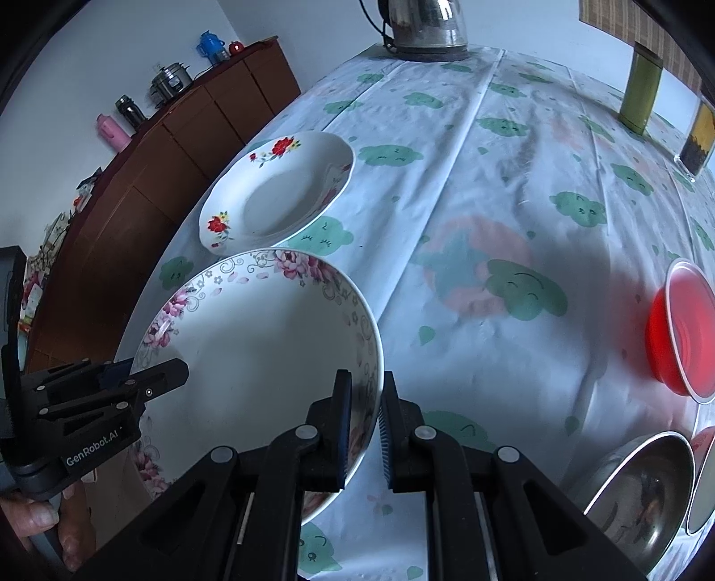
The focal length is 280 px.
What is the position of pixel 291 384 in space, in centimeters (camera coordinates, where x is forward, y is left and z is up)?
(14.9, 3.9, -4.4)

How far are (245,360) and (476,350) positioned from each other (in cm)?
15.0

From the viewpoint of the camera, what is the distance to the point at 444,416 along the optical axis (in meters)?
0.16

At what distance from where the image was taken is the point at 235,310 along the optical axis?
173mm

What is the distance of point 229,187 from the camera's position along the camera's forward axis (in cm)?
27.3

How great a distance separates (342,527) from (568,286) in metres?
0.24

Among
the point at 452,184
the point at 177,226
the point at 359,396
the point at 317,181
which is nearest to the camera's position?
the point at 359,396

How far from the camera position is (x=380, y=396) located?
0.10 metres

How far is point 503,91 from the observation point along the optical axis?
10.97 inches

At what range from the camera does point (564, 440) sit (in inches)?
5.07

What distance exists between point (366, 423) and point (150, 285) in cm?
33.3

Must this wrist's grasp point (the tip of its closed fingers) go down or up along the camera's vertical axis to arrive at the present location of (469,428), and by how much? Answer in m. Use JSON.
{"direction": "down", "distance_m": 0.039}

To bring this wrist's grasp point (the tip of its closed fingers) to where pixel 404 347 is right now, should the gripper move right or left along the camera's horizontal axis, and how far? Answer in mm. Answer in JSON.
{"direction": "right", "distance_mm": 28}

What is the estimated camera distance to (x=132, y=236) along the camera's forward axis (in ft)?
3.99

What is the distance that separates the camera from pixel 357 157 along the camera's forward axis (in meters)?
0.27

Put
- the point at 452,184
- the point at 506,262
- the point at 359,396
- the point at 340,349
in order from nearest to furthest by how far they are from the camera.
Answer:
the point at 359,396, the point at 340,349, the point at 506,262, the point at 452,184

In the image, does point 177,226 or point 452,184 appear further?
point 177,226

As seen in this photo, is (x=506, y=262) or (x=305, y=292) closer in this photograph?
(x=305, y=292)

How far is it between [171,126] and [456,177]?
6.022ft

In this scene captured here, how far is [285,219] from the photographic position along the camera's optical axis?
0.25 meters

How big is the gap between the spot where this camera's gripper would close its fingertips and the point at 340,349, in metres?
0.02

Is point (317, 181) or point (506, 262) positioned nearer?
point (506, 262)

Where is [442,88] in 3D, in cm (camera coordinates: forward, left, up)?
(30.4, -12.4, 33.2)

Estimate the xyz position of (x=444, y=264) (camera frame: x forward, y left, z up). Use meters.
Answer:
(0.197, -0.063, 0.032)

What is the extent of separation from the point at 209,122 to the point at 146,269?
107.8 cm

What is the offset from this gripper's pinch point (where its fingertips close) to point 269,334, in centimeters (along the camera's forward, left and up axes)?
(3.6, 5.8, 2.0)

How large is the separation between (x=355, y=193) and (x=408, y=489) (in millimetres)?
242
